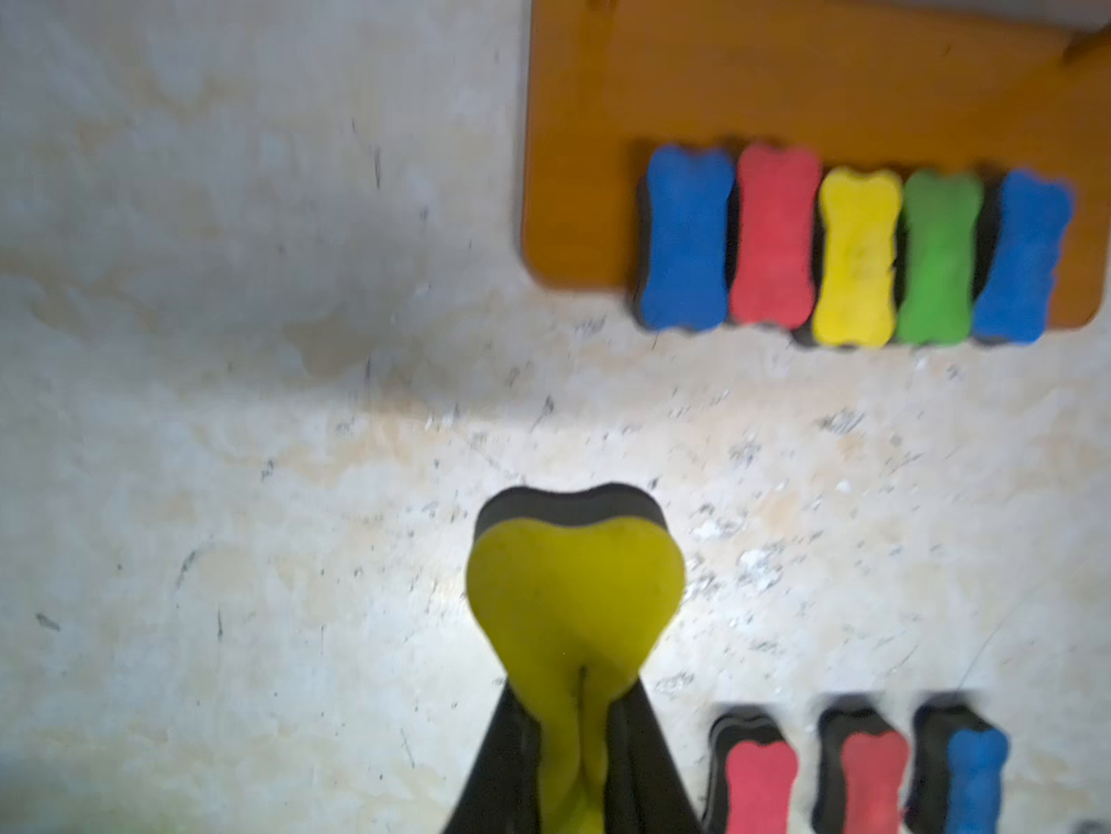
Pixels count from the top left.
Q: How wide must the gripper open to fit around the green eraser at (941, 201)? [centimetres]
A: ~3.1 cm.
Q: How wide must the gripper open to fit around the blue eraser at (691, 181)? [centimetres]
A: ~3.3 cm.
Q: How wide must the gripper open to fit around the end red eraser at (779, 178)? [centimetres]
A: ~3.2 cm.
